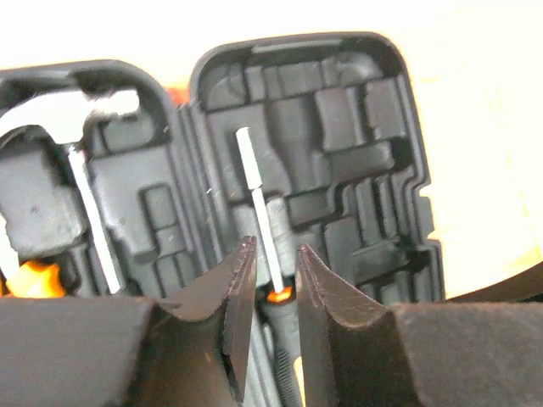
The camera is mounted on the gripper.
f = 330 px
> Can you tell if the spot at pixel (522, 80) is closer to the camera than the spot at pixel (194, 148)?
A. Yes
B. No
B
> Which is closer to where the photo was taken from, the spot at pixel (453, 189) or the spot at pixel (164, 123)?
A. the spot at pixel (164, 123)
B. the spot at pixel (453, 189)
A
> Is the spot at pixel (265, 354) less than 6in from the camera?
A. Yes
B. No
B
